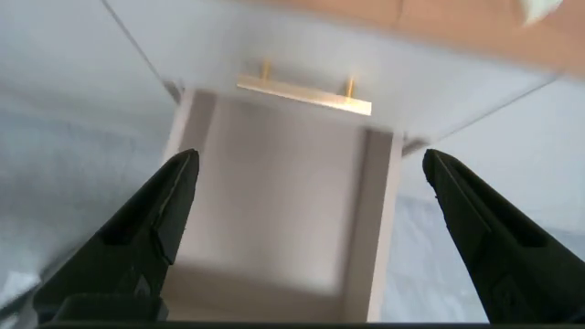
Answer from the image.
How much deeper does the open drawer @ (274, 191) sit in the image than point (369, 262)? 128 millimeters
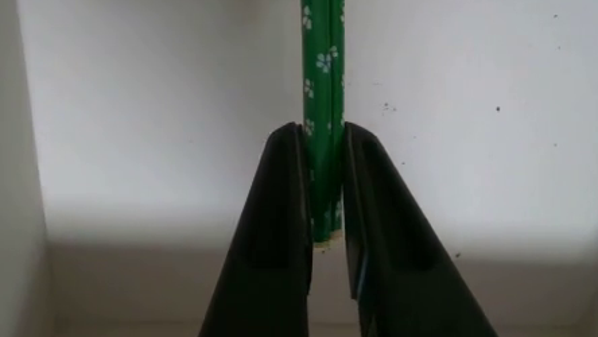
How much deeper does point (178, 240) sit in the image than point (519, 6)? 46 millimeters
